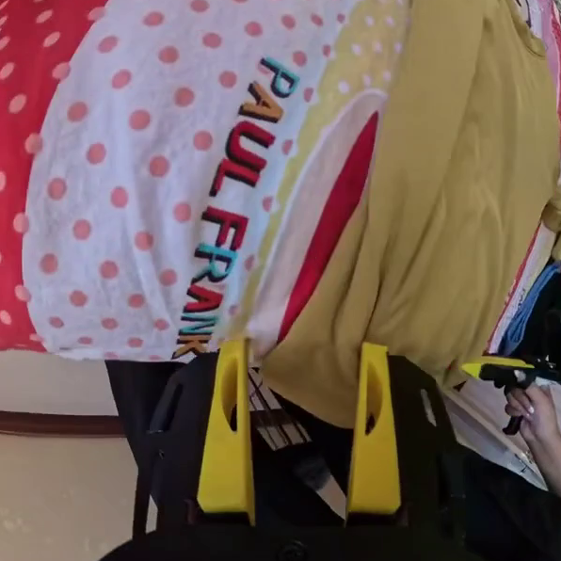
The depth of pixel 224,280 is 15.3 cm.
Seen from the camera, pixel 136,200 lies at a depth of 11.5 cm.
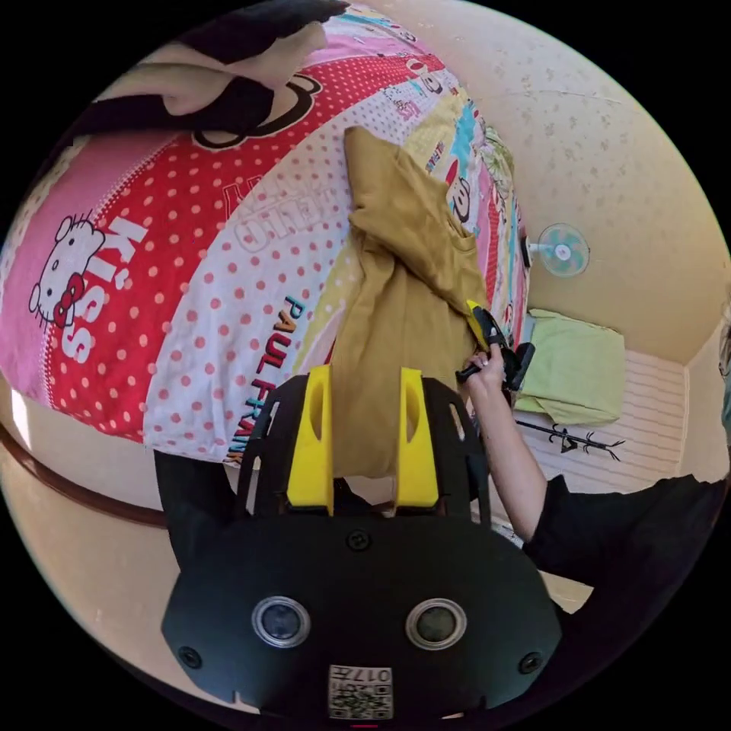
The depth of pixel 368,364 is 28.0 cm.
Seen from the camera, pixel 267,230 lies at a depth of 16.7 cm.
